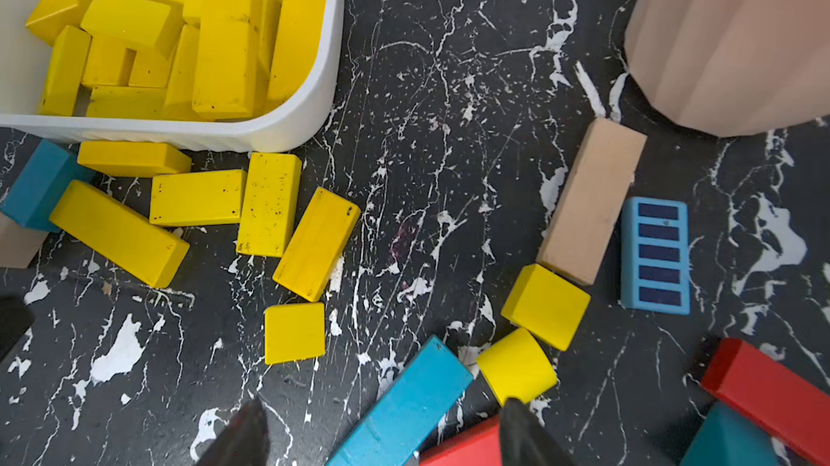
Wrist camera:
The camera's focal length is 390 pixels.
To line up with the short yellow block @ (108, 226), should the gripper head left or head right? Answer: Left.
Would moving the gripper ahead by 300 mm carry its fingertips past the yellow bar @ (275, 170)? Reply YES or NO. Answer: YES.
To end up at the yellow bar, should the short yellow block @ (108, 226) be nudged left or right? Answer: Right.
